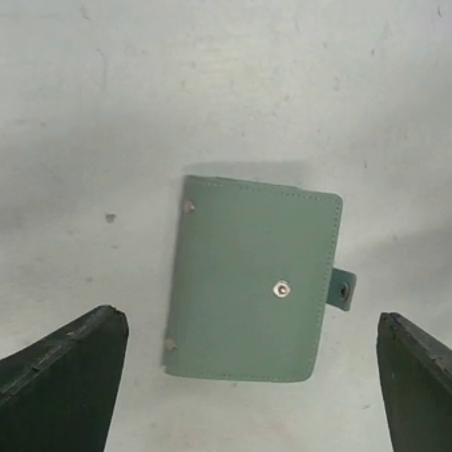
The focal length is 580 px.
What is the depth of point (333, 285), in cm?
33.3
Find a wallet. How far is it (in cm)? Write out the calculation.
Pixel: (257, 277)
Opposite edges: (251, 380), (275, 185)
Apparent span = √((275 - 251)² + (380 - 185)²) = 196 px
Real span ≈ 10.5 cm
Depth = focal length × real span / apparent span = 580 × 10.5 / 196 = 31.1 cm
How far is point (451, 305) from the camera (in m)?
0.43
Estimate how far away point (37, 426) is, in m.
0.10
